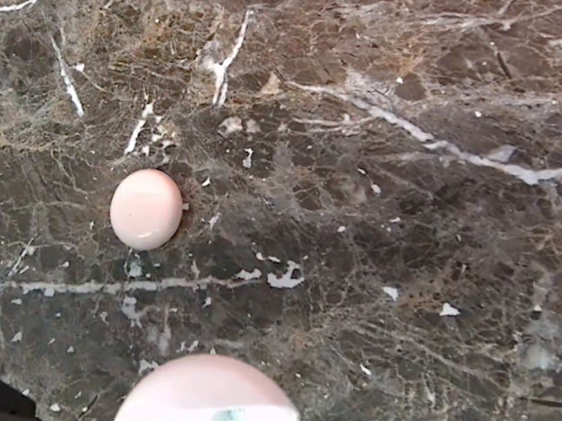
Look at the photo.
1. Between the spot at [412, 257] and the spot at [352, 43], what's the distance in inches? Number only.
5.2
2. What's the distance from my viewpoint to the spot at [412, 257] in inches? Number only.
12.6
3. So is the spot at [271, 265] further from the camera than 30 inches, would you say? (Y/N)
N
4. How far does the camera sit from the spot at [266, 26] in inches? Number only.
15.0
5. What's the z-distance of the spot at [411, 196] from the camera in inches? Number only.
12.9
